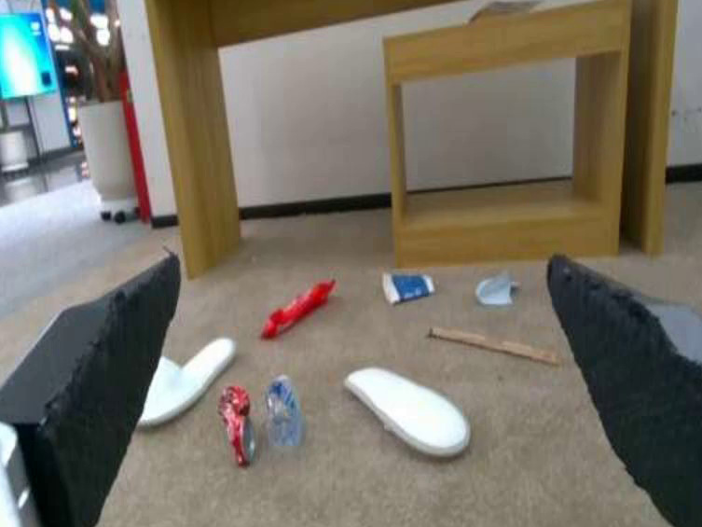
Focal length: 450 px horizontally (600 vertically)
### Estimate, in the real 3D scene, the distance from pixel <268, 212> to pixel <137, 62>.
Close to 2.6 ft.

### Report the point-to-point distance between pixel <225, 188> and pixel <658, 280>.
About 4.5 ft, straight-line.

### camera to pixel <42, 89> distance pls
It's about 20.9 ft away.

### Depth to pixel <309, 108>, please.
The camera is 6.4 ft from pixel <309, 108>.

